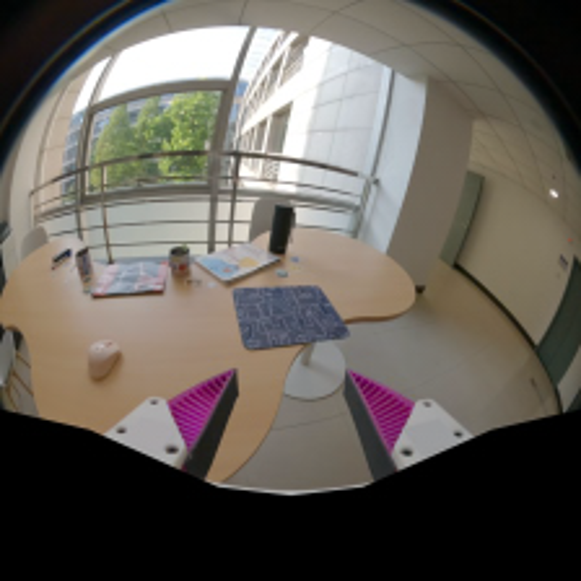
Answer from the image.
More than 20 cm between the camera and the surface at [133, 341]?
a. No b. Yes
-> b. Yes
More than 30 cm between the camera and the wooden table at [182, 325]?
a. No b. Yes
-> b. Yes
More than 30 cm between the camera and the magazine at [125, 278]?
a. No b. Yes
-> b. Yes
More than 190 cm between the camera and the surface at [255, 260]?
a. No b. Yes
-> a. No
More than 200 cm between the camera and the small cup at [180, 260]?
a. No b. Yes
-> a. No
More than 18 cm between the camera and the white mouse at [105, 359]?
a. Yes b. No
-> a. Yes
